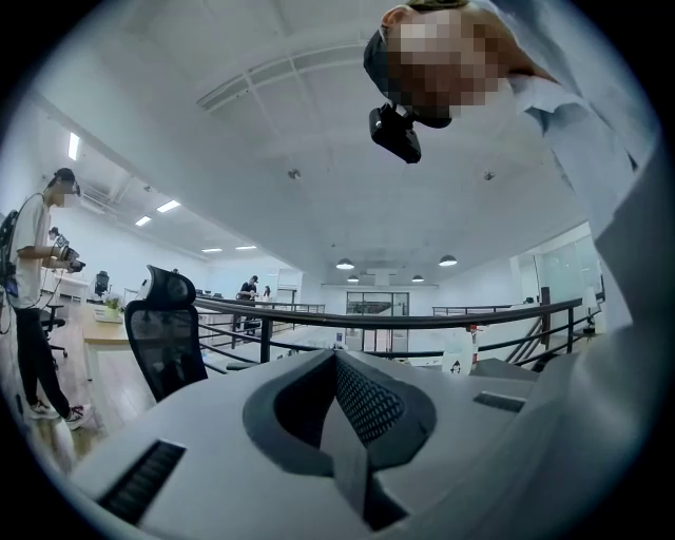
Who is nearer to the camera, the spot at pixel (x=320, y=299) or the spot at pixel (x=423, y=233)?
the spot at pixel (x=423, y=233)
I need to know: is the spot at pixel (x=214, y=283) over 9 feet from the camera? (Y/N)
Y
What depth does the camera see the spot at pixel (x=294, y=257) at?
15.5 feet
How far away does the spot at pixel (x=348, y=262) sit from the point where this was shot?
15.3 feet
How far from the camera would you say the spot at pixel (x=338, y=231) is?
17.6 feet
